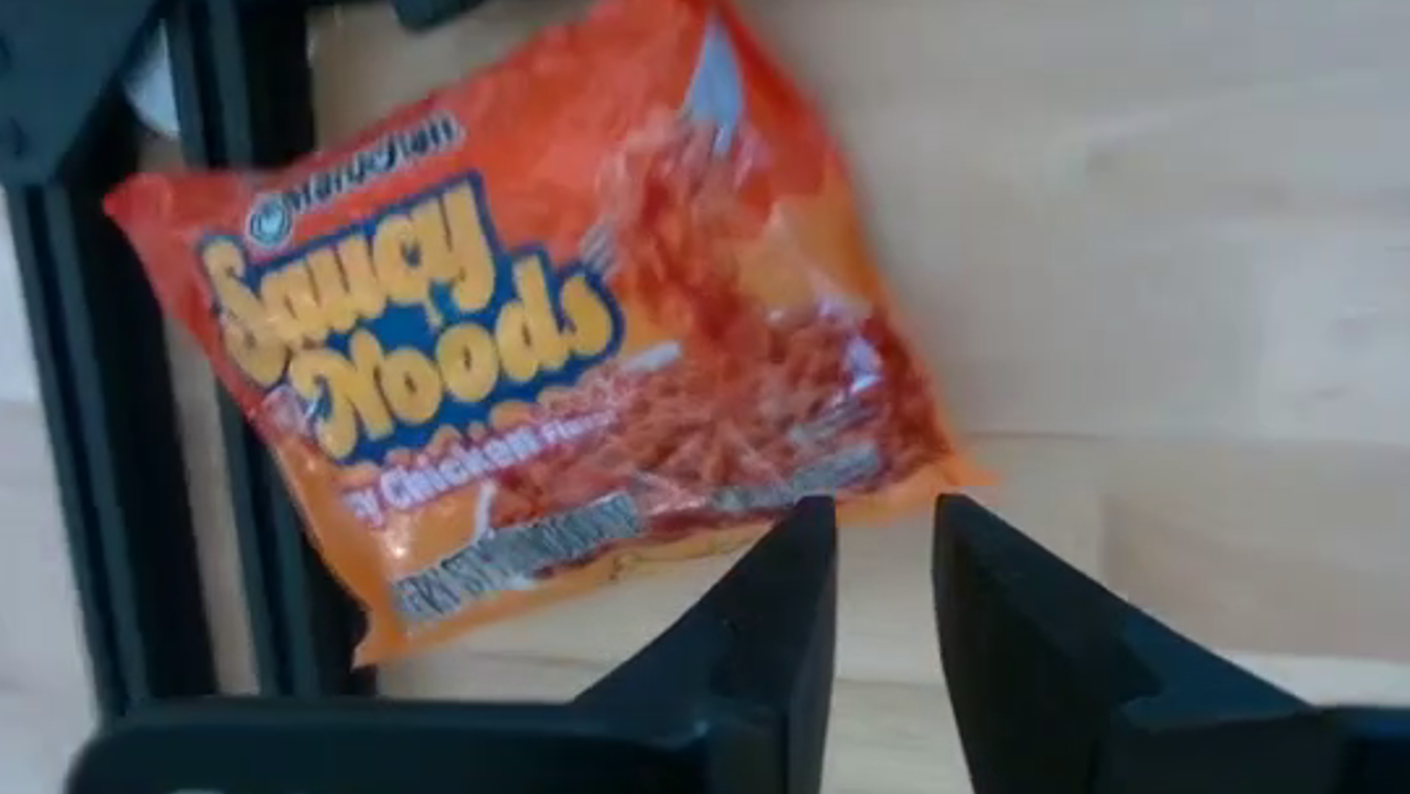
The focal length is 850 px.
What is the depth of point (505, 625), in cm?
21.7
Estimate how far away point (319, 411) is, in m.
0.171
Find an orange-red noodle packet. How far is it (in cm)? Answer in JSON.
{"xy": [528, 306], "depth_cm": 15.8}
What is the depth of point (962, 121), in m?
0.174
